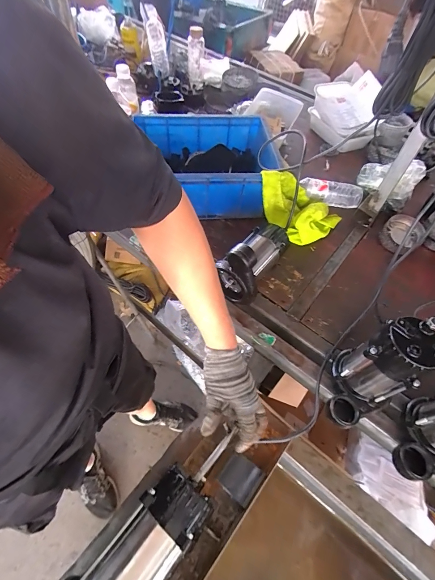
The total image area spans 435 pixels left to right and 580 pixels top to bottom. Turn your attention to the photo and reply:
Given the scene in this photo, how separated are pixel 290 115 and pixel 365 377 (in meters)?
0.900

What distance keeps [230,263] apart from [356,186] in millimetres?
523

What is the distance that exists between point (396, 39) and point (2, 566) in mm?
1685

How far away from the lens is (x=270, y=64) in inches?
91.62

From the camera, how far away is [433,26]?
1.353 ft

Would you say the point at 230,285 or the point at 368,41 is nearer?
the point at 230,285

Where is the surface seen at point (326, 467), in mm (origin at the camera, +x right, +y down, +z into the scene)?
(189, 309, 504)

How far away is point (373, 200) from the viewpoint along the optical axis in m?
0.808

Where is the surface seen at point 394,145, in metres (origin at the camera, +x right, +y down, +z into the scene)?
(0.630, -0.515, 1.035)

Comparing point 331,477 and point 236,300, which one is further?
point 236,300

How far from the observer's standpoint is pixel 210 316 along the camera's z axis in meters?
0.455

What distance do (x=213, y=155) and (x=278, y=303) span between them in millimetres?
482

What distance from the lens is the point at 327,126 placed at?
105.2 cm

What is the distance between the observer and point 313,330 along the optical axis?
658 mm

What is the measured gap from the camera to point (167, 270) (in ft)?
1.408

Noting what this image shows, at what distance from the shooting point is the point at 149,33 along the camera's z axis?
3.559ft

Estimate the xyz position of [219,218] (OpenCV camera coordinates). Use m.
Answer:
(0.006, -0.204, 0.826)

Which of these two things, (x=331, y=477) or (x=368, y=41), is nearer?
(x=331, y=477)

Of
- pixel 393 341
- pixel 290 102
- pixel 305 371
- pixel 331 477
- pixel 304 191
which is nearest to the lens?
pixel 393 341

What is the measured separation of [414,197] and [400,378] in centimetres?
76.4

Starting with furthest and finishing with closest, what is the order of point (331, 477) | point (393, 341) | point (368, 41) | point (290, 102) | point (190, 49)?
point (368, 41)
point (190, 49)
point (290, 102)
point (331, 477)
point (393, 341)

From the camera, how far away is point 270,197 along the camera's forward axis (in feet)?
2.450

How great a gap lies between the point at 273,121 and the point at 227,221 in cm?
46.3
